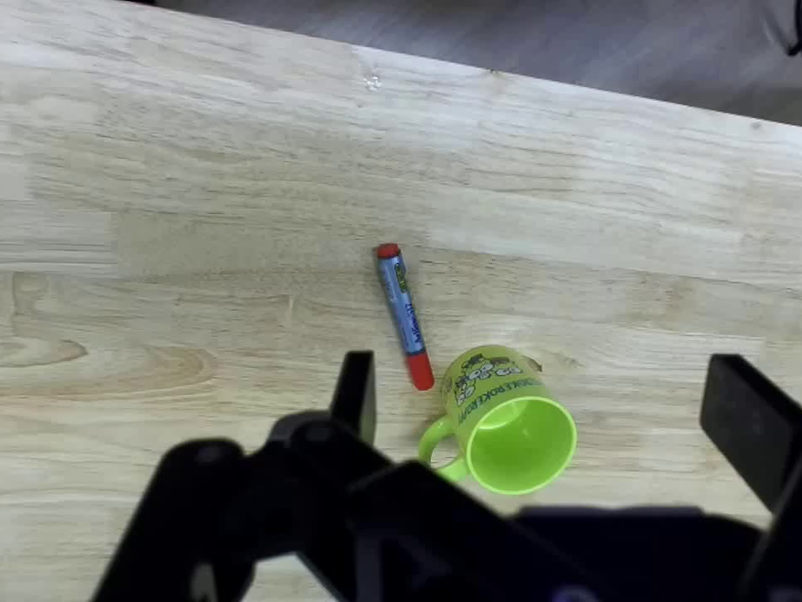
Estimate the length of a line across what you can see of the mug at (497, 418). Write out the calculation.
True size ≈ 10.8 cm
Endpoints: (445, 400), (575, 447)
Apparent size = sqrt((575 - 445)^2 + (447 - 400)^2) = 138 px
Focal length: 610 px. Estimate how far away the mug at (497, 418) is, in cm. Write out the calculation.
Depth = focal length * true size / apparent size = 610 * 10.8 / 138 = 47.7 cm
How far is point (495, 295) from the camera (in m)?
0.517
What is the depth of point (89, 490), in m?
0.507
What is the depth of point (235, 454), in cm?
10.7
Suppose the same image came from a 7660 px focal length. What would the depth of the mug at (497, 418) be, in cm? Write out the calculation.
Depth = focal length * true size / apparent size = 7660 * 10.8 / 138 = 599.5 cm
